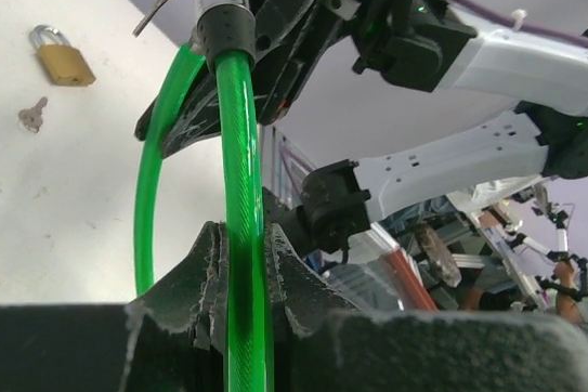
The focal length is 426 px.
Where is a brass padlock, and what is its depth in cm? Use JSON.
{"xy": [64, 56], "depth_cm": 42.8}
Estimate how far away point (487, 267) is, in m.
2.839
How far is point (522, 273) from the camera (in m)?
2.629
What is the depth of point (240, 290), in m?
0.122
